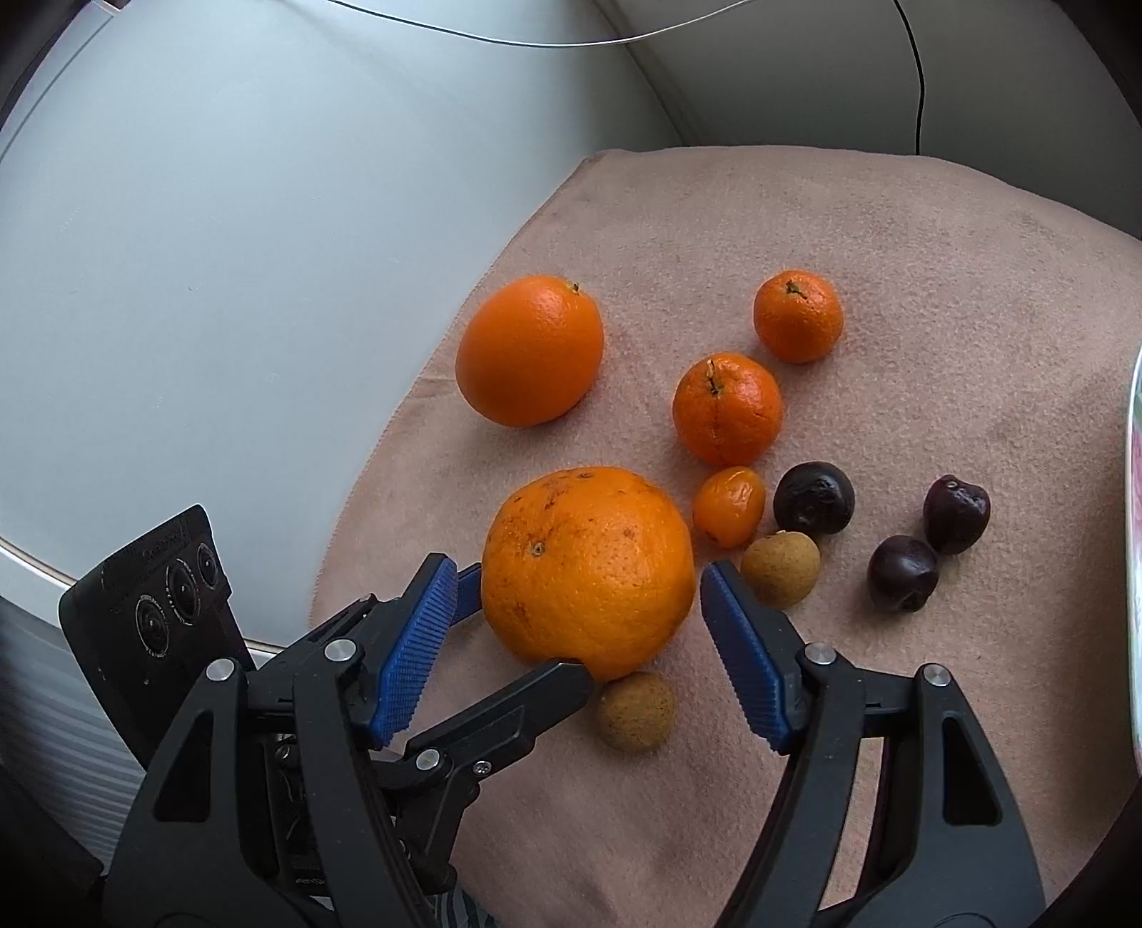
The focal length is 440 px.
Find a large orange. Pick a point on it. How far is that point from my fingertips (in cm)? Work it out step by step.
Where the fingertips would meet: at (577, 571), depth ≈ 12.9 cm
Large orange: at (529, 352), depth ≈ 18.2 cm
Ahead = object depth − fingertip depth = 18.2 − 12.9 = 5.3 cm
Right of the fingertips ≈ -2.0 cm
Down from the fingertips ≈ -7.8 cm
Distance = √(ahead² + right² + down²) = √(5.3² + (-2.0)² + (-7.8)²) = 9.6 cm
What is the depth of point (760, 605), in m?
0.09
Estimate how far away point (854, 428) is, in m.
0.14
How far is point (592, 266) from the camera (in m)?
0.25
